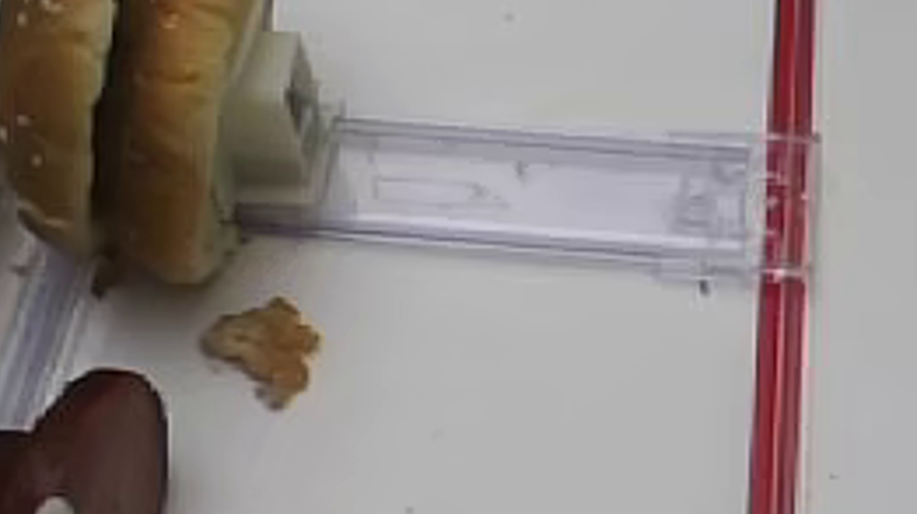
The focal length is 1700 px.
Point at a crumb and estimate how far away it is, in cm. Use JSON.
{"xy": [267, 347], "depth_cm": 36.8}
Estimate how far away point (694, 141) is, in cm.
40.0
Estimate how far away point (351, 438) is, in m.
0.360
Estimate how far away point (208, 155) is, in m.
0.338
